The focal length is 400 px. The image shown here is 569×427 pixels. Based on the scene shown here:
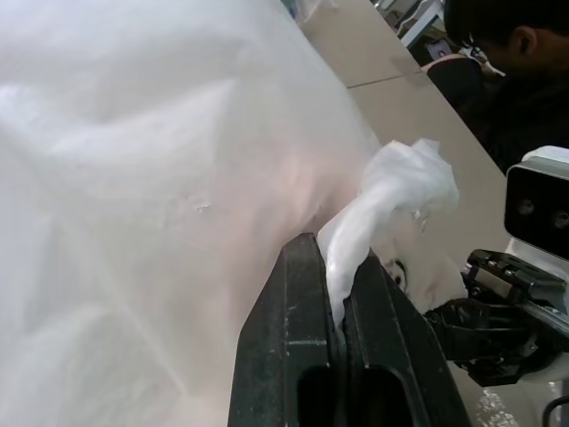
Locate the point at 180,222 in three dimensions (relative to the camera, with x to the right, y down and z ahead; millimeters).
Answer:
(-26, 2, 98)

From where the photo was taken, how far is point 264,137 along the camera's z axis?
100 mm

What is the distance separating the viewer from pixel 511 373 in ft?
0.582

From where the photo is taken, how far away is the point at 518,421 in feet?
1.020

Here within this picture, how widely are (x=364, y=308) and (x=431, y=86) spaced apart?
80.3 centimetres

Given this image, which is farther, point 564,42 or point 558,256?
point 564,42

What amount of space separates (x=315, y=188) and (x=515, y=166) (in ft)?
0.421

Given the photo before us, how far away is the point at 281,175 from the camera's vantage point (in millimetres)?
99

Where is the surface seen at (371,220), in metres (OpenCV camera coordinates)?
(0.017, 0.001, 0.075)

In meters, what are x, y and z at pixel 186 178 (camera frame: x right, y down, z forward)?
(-0.024, -0.009, 0.097)

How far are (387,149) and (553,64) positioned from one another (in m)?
0.938

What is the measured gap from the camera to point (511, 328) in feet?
0.557

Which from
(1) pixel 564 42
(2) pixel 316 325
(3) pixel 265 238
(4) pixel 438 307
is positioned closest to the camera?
(2) pixel 316 325

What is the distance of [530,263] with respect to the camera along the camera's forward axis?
18.7 cm

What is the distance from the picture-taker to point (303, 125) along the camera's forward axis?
10.2 centimetres

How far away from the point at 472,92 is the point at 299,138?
918mm

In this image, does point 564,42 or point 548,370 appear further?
point 564,42

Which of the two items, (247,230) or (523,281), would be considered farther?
(523,281)

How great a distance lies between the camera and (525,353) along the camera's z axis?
6.88 inches

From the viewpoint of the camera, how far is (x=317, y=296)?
0.066m

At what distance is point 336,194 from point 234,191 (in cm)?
2.5

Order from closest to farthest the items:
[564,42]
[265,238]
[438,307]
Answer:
[265,238] → [438,307] → [564,42]

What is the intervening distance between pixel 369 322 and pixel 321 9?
0.557 metres
